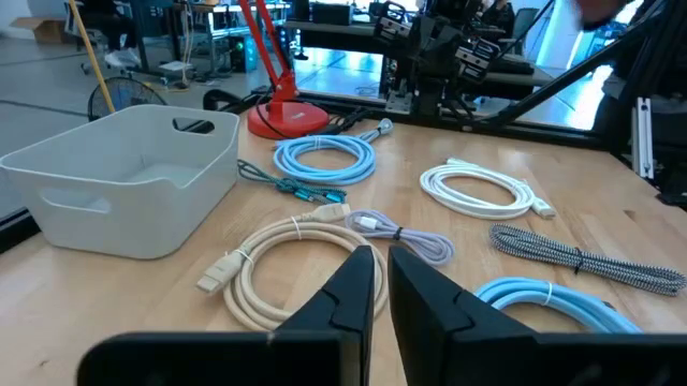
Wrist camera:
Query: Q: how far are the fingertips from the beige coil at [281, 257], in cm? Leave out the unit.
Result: 23.0
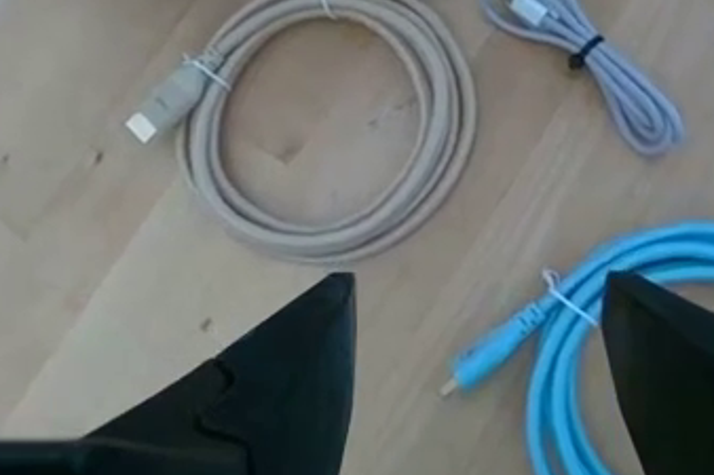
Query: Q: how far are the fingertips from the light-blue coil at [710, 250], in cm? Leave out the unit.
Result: 20.7
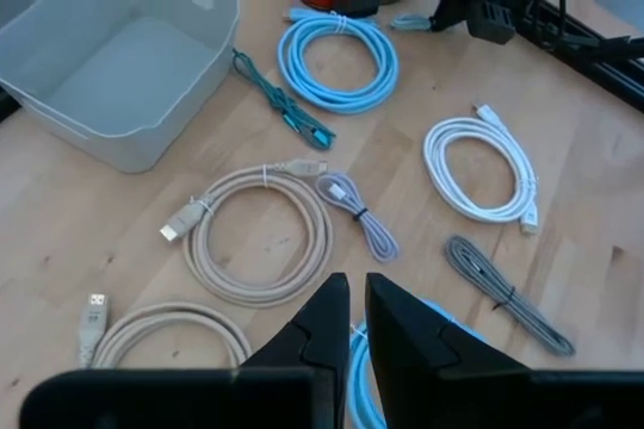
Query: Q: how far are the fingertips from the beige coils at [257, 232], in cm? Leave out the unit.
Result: 28.2
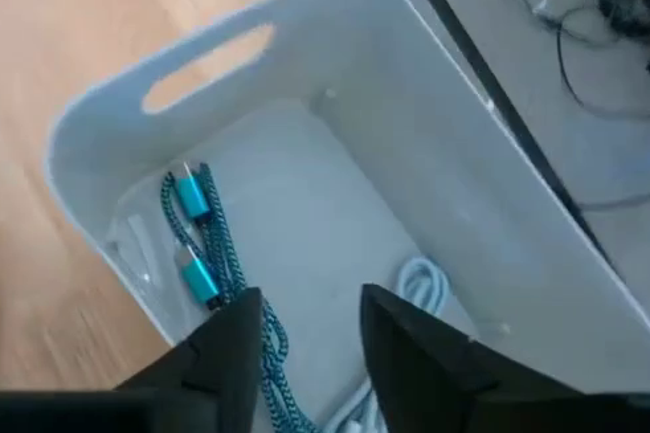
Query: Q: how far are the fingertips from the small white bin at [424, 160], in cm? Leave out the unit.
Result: 11.4
